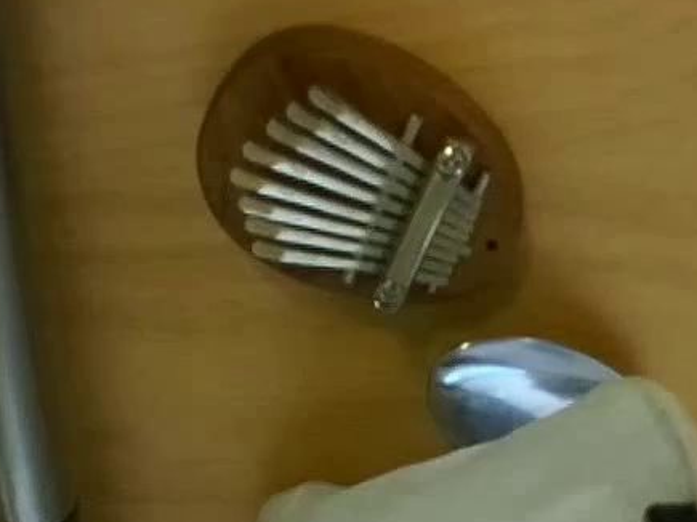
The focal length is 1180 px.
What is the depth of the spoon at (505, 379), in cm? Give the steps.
Real span: about 3.4 cm
Edge pixels: (436, 412), (572, 349)
Span in pixels = sqrt((572 - 436)^2 + (412 - 349)^2) = 150 px
Depth = focal length * real span / span in pixels = 1180 * 3.4 / 150 = 26.7 cm
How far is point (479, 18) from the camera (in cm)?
24.6
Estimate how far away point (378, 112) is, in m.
0.23
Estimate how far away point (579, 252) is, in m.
0.27
